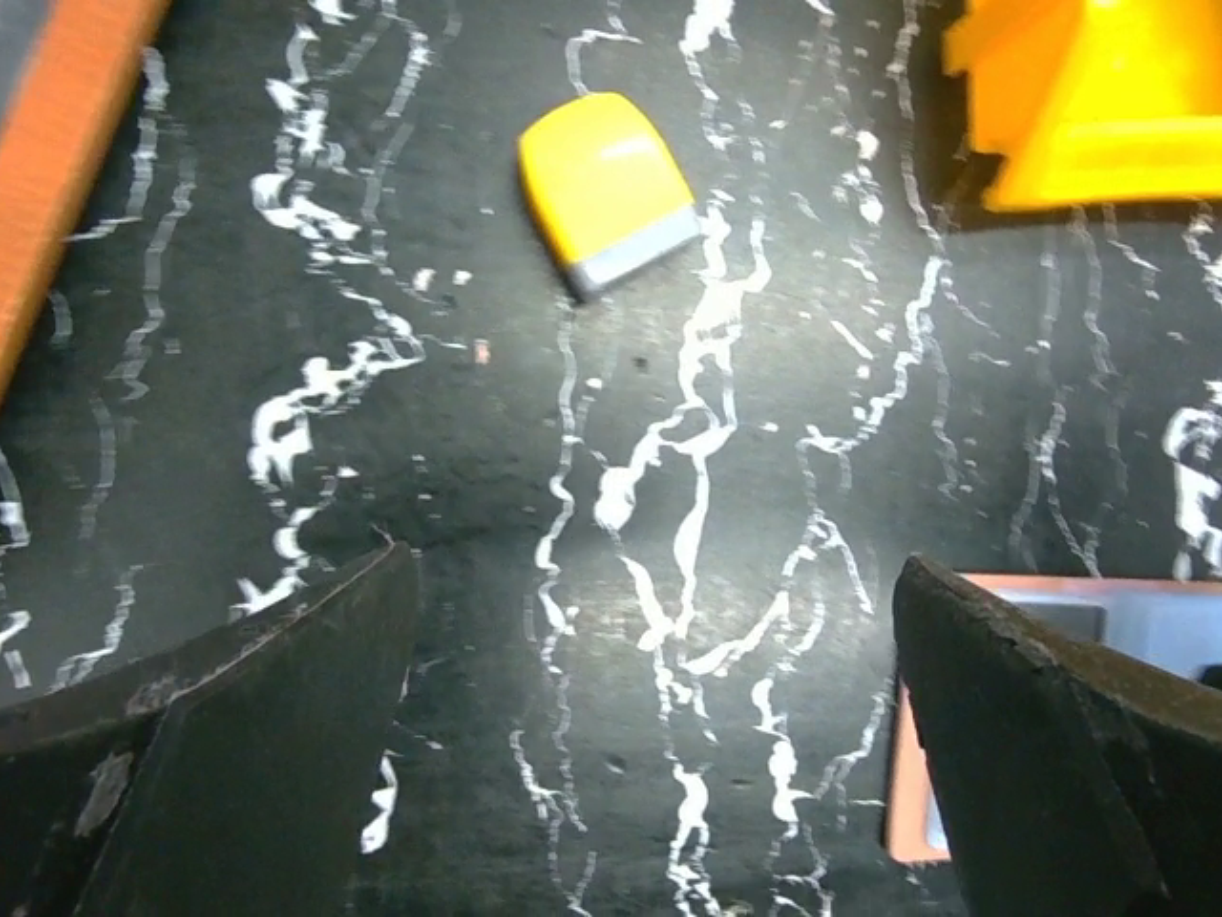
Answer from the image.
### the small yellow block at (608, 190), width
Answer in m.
Maybe 0.045 m.

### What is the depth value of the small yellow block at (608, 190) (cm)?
Looks like 24.5 cm.

